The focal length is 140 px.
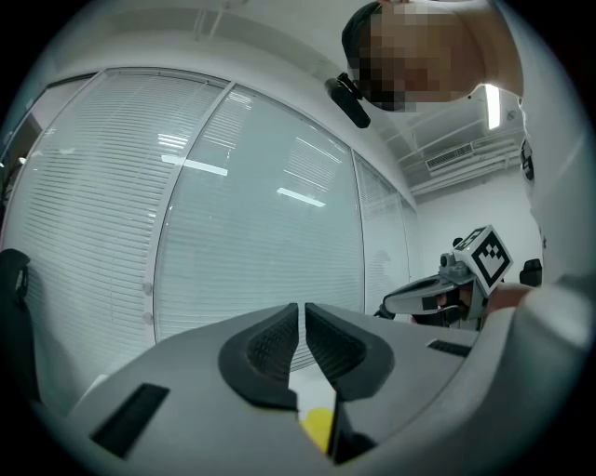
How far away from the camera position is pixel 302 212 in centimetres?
68.2

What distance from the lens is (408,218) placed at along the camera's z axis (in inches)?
64.74

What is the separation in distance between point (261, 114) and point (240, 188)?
53.0cm

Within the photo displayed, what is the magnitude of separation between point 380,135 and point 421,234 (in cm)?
180.9

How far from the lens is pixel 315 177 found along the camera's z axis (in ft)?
2.550

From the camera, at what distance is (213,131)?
0.493m

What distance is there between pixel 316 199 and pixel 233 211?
0.436 meters

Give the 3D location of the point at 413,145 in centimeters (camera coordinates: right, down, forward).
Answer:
(181.9, -145.2, 159.9)

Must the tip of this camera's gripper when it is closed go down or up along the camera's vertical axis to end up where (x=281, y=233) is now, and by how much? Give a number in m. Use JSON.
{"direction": "up", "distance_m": 0.068}

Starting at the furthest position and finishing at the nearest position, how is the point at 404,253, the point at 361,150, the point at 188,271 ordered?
the point at 404,253, the point at 361,150, the point at 188,271

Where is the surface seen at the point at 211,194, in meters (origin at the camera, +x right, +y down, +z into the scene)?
(-0.324, -0.160, 0.467)

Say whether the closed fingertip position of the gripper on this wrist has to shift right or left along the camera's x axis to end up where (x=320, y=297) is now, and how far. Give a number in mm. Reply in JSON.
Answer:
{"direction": "right", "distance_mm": 101}

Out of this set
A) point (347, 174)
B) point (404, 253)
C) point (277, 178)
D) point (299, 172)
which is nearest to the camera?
point (277, 178)

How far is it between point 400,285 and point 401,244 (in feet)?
1.477

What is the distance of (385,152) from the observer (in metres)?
1.652

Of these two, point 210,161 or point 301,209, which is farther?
point 301,209

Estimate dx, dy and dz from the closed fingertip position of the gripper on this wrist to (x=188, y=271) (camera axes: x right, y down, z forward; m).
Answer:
(-0.368, 0.058, 0.276)

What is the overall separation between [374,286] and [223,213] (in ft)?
3.345

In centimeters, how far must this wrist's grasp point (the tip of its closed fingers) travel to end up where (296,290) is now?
51.2

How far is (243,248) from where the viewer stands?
505 millimetres

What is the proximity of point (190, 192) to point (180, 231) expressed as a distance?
144 millimetres

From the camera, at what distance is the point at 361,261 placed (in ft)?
2.822

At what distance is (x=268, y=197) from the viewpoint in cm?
59.8

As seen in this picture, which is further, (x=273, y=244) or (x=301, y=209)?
(x=301, y=209)

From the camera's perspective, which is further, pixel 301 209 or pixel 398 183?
pixel 398 183

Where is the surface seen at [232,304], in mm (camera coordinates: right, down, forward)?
(-234, 240, 444)

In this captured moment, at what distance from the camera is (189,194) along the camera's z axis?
0.420 meters
